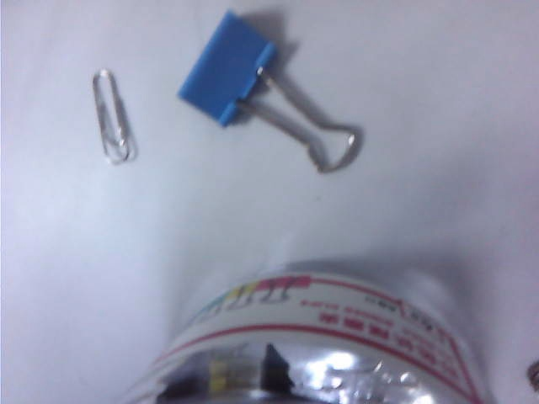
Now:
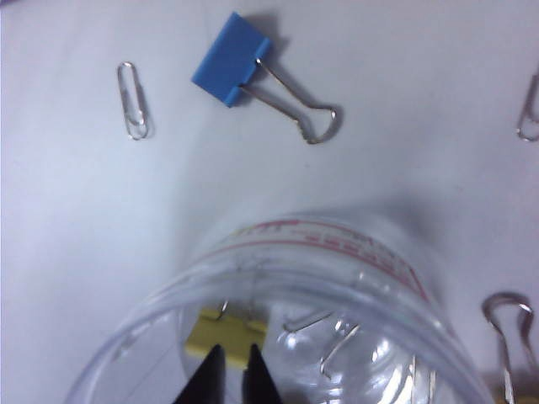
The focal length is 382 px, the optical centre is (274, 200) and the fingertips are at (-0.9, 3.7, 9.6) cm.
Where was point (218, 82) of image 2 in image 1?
[211, 97]
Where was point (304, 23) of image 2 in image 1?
[315, 25]
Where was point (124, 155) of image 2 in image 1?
[101, 181]
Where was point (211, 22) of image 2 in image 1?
[205, 25]
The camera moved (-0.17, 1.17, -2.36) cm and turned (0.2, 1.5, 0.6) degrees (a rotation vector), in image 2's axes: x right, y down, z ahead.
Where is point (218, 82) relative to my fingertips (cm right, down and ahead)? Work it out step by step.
Same point in image 1: (211, 97)
Lens distortion: small
With the camera's turn undone = (211, 97) rotated by (-0.2, -1.5, -0.6) degrees = (200, 99)
Parallax in x = 200 - 218 = -18 px
Pixels from centre = 200 - 274 = -74 px
Depth = (focal length * move right - pixels from centre * move ahead) / parallax = (382 * (-0.17) - (-74) * (-2.36)) / (-18) = (-64.94 - 174.64) / (-18) = -239.58 / (-18) = 13.3 cm
Right of the camera = (x - centre x) * depth / focal length = (218 - 274) * 13.3 / 382 = -1.9 cm
Down from the camera = (y - centre y) * depth / focal length = (82 - 200) * 13.3 / 382 = -4.1 cm
From the fingertips = (right, down, depth) - fingertips = (-1.9, -4.1, 13.3) - (-0.9, 3.7, 9.6) = (-1.0, -7.8, 3.7) cm
Is that point where the fingertips would close? no
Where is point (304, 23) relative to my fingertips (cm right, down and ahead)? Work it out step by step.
Same point in image 1: (315, 25)
Lens distortion: small
With the camera's turn undone = (315, 25) rotated by (-0.2, -1.5, -0.6) degrees = (303, 27)
Parallax in y = 27 - 23 = 4 px, too small to triangulate
Depth ≈ 12.6 cm
Right of the camera = (x - centre x) * depth / focal length = (304 - 274) * 12.6 / 382 = 1.0 cm
Down from the camera = (y - centre y) * depth / focal length = (23 - 200) * 12.6 / 382 = -5.8 cm
From the fingertips = (right, down, depth) - fingertips = (1.0, -5.8, 12.6) - (-0.9, 3.7, 9.6) = (1.9, -9.5, 3.0) cm
Is that point where the fingertips would close? no
